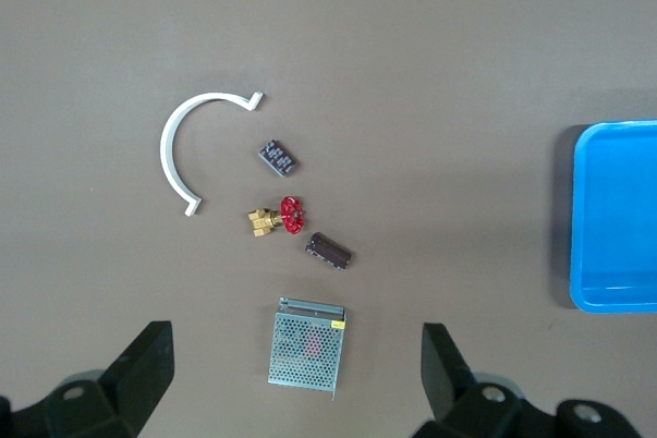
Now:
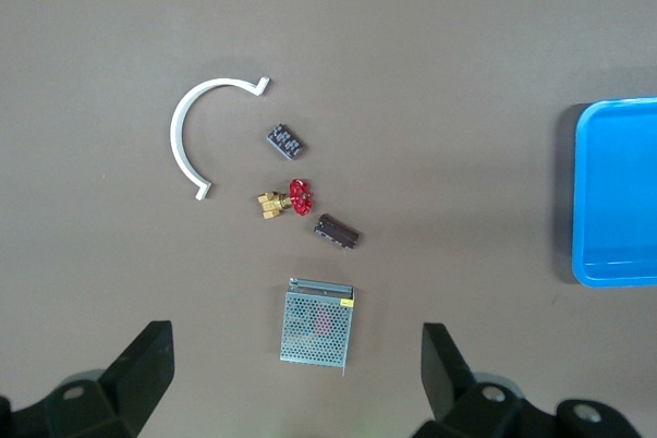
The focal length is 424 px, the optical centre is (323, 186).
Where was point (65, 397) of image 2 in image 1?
on the gripper
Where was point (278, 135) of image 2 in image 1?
[270, 151]
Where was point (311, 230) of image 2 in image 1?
[302, 249]
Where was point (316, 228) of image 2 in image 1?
[308, 247]
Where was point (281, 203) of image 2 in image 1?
[272, 220]
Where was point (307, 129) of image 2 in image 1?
[301, 145]
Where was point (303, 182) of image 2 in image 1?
[295, 200]
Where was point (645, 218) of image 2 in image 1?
[645, 242]
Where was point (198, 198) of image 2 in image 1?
[188, 214]
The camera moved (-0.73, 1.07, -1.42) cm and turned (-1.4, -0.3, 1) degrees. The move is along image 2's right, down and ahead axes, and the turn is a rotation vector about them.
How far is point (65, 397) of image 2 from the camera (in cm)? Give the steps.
Match in image 1: it moves with the camera, so can't triangulate
Depth by eye: about 10.3 cm
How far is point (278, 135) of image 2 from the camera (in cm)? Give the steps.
Match in image 1: (270, 151)
Lens distortion: small
Without the rotation = (270, 151) rotated by (1.4, 0.3, -1) degrees = (271, 141)
Parallax in x = 271 - 278 = -7 px, too small to triangulate
Depth by eye: about 58.8 cm
